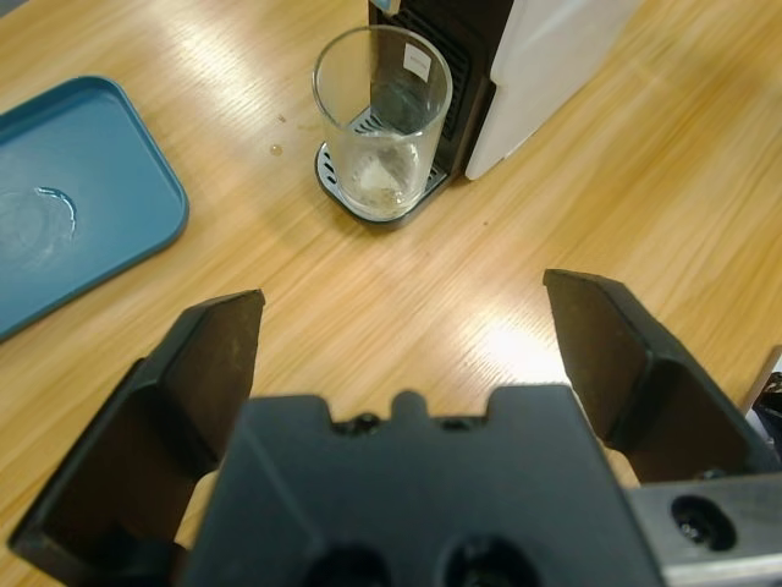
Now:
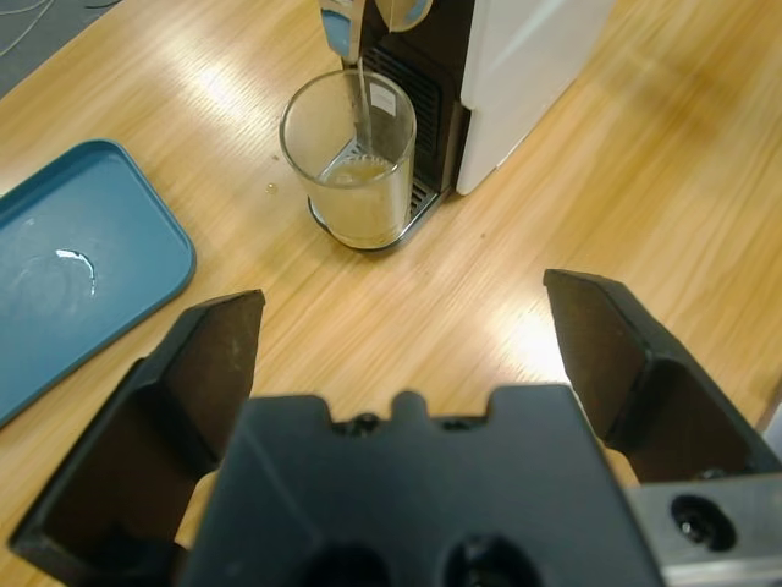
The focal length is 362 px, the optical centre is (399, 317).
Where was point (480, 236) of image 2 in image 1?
[484, 223]
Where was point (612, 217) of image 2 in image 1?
[610, 219]
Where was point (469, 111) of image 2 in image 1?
[495, 89]
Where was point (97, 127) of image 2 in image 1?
[95, 64]
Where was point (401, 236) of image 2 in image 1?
[406, 214]
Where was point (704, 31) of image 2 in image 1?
[709, 55]
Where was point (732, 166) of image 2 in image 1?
[723, 185]
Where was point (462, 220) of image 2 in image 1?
[467, 206]
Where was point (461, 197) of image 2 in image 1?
[468, 182]
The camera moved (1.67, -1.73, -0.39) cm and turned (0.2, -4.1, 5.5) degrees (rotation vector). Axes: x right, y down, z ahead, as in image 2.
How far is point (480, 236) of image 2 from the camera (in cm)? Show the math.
Same point in image 1: (484, 223)
Lens distortion: small
Without the rotation = (484, 223) rotated by (-0.2, 4.1, -5.5) degrees = (502, 213)
Shift in y = 213 - 236 = -23 px
Pixels from centre = 213 - 317 = -104 px
Depth = (focal length * move down - pixels from centre * move ahead) / shift = (362 * (-1.73) - (-104) * (-0.39)) / (-23) = (-626.26 - 40.56) / (-23) = -666.82 / (-23) = 29.0 cm
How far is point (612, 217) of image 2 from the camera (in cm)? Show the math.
Same point in image 1: (610, 219)
Lens distortion: small
Without the rotation = (610, 219) rotated by (-0.2, 4.1, -5.5) degrees = (635, 194)
Shift in x = 635 - 612 = 23 px
Pixels from centre = 635 - 399 = 236 px
Depth = (focal length * move right - pixels from centre * move ahead) / shift = (362 * 1.67 - 236 * (-0.39)) / 23 = (604.54 - (-92.04)) / 23 = 696.58 / 23 = 30.3 cm
